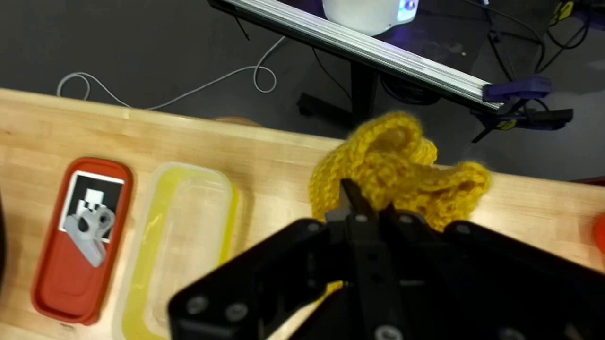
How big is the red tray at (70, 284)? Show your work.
True span: about 23.5 cm
Edges: (60, 320), (103, 160)
Apparent span = sqrt((103 - 60)^2 + (320 - 160)^2) = 166 px
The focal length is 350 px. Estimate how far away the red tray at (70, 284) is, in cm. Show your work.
Distance from the camera = focal length * true span / apparent span = 350 * 23.5 / 166 = 49.5 cm
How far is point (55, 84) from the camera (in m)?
1.736
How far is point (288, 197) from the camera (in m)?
0.492
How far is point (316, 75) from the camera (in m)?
1.538
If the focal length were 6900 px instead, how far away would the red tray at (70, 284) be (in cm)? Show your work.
Distance from the camera = focal length * true span / apparent span = 6900 * 23.5 / 166 = 976.8 cm
